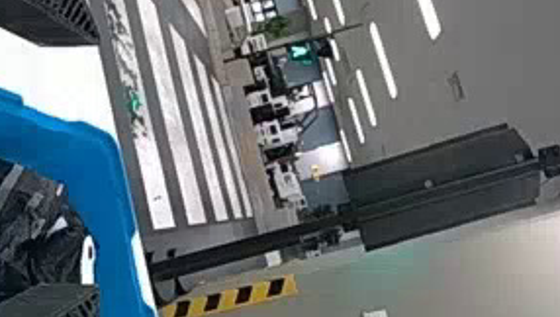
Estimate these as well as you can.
- Report the depth value at the ceiling located at (x=510, y=18). Round it. Tell me briefly.
- In camera coordinates, the ceiling located at (x=510, y=18) has a depth of 3.2 metres.
- Is pixel (x=521, y=280) less than 3.7 metres away from where the picture was taken? Write 1 for yes and 0 for no.
- 1
- How far apart, point to point, are pixel (x=73, y=149) and the ceiling located at (x=510, y=18)? Round it. Tell me briefly.
- The 3D distance between pixel (x=73, y=149) and the ceiling located at (x=510, y=18) comes to 3.5 metres.
